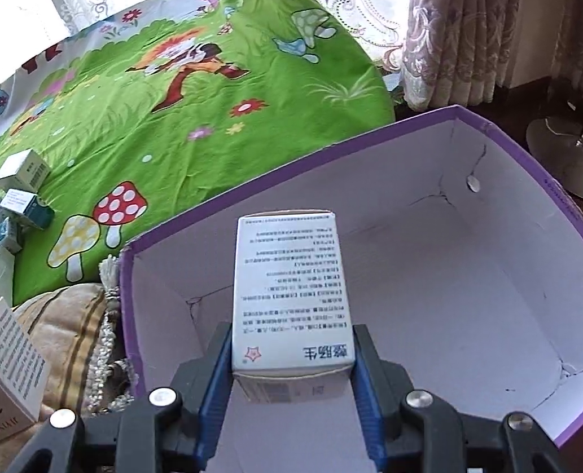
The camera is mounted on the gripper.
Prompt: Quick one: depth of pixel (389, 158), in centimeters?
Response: About 27.5 cm.

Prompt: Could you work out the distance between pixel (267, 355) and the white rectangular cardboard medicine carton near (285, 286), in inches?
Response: About 1.0 in.

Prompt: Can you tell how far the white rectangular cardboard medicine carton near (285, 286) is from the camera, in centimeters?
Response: About 11.8 cm.

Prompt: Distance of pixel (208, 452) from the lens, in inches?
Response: About 2.7 in.

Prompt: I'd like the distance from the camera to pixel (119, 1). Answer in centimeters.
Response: About 57.6 cm.

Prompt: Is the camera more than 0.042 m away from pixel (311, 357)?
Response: Yes.

